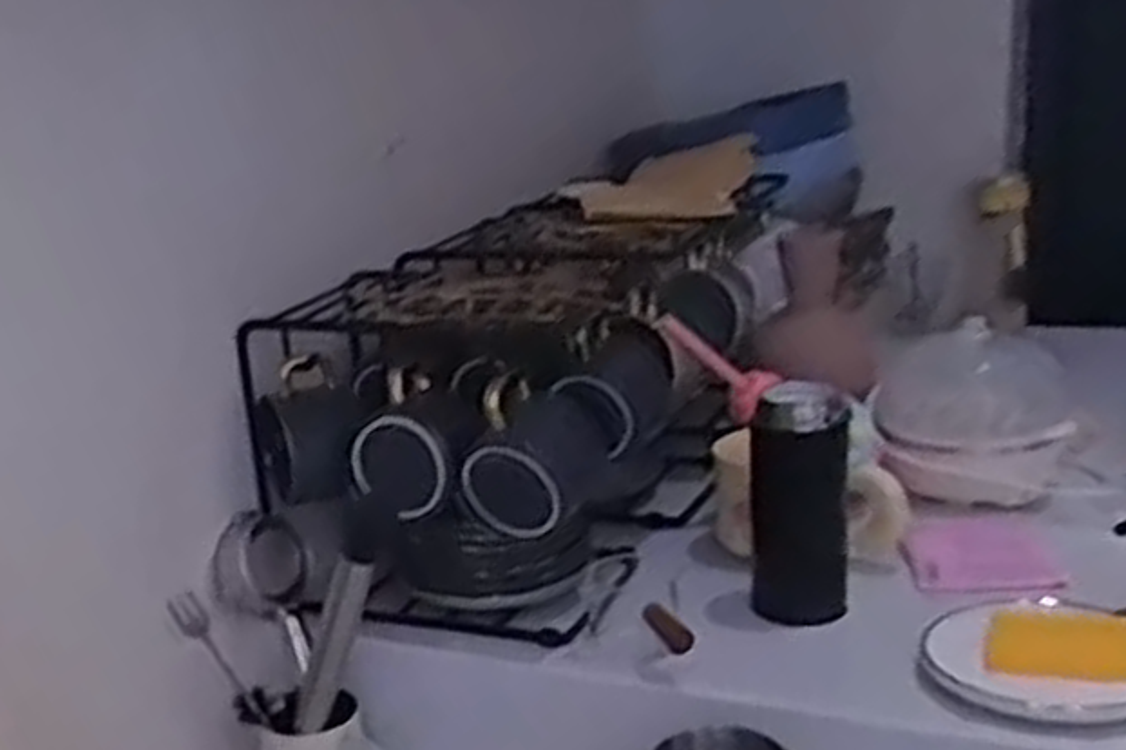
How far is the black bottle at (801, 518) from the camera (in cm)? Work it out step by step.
Opposite edges: (801, 380), (796, 626)
Actual size ≈ 17.0 cm
Size in pixels = √((801 - 796)² + (626 - 380)²) = 246 px
Focal length ≈ 1400 px
Distance from the camera = focal length · actual size / size in pixels = 1400 · 17.0 / 246 = 96.7 cm
